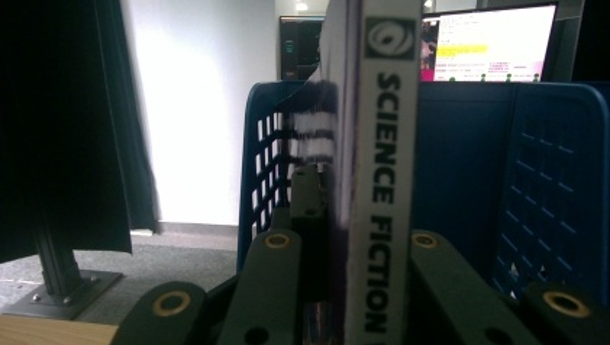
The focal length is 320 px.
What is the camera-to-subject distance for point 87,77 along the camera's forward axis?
1.141m

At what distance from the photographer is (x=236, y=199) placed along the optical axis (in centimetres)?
172.1

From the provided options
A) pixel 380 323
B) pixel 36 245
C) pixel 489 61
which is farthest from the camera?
pixel 489 61

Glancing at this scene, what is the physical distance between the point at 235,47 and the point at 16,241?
1.205 m

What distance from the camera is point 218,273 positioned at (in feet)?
4.839

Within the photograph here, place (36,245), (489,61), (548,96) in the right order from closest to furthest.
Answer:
1. (548,96)
2. (36,245)
3. (489,61)

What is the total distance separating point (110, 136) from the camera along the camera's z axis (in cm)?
120.3

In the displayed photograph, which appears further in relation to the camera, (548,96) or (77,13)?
(77,13)

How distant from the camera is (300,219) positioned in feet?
0.263

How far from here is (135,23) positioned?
150.2 cm

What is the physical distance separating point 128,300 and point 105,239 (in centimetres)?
27.2

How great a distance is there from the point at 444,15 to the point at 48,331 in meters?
1.745

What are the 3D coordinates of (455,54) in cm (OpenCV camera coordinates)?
(72.6, -56.9, 150.9)

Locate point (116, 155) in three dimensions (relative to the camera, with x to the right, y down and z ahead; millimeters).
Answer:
(-736, -65, 1224)

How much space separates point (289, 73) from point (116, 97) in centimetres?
85.3

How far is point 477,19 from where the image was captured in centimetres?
143.6

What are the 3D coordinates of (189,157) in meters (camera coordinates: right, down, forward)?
(-0.616, -0.081, 1.672)

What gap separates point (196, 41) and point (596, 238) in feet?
5.415

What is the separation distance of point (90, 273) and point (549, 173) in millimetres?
1742

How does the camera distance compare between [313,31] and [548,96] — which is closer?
[548,96]

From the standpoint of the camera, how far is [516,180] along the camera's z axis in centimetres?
20.9

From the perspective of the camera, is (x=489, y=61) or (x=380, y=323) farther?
(x=489, y=61)

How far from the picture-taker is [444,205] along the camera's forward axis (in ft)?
0.789
